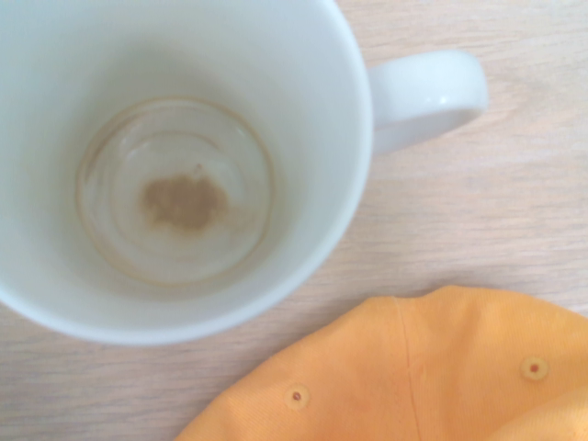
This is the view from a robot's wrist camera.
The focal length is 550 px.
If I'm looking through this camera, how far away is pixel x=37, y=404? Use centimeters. around 20.5cm
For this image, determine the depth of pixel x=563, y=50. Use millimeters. around 247mm
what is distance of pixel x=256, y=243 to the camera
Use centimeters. around 20.6cm
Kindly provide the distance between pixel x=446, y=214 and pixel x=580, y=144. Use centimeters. around 7.0cm
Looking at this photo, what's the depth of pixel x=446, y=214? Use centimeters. around 23.4cm
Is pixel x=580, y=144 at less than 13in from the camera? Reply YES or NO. YES
